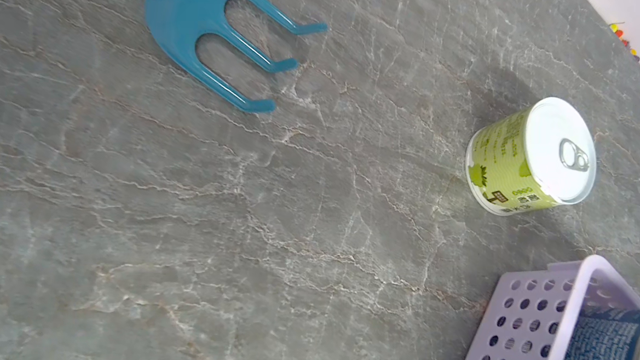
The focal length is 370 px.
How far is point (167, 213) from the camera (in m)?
0.209
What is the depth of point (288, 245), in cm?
23.7
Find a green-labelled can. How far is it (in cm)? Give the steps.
Position in the image: (531, 155)
Edge pixels: (521, 112), (538, 209)
Size in the image = sqrt((538 - 521)**2 + (209 - 112)**2) = 98 px
Physical size ~ 6.9 cm
Depth = focal length * physical size / size in the image = 370 * 6.9 / 98 = 26.1 cm
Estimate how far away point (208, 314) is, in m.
0.211
